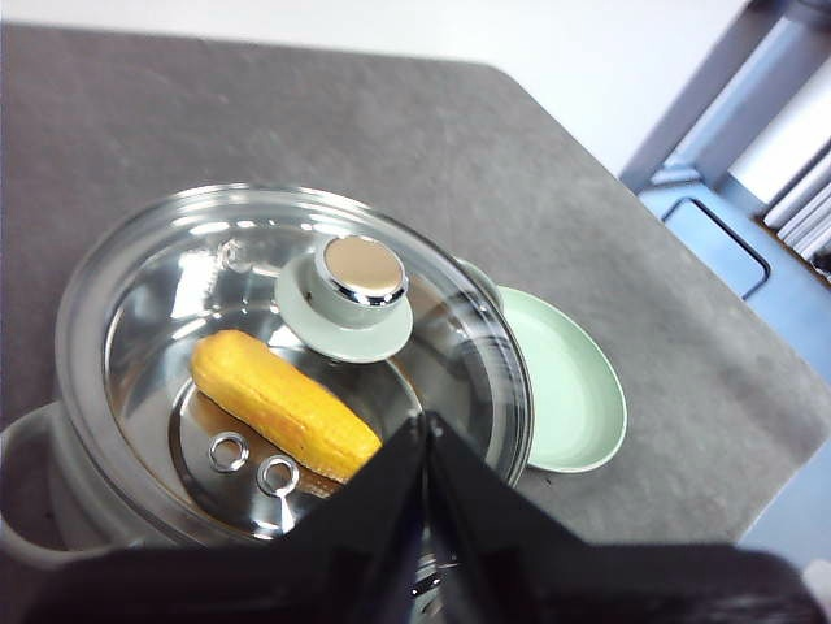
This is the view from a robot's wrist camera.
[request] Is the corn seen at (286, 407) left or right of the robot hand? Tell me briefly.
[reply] Should be left.
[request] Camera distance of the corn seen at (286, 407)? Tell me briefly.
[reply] Somewhere near 33.3 cm.
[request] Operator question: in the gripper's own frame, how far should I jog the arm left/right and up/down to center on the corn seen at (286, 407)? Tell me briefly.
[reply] Shift 7.8 cm to the left and 9.5 cm down.
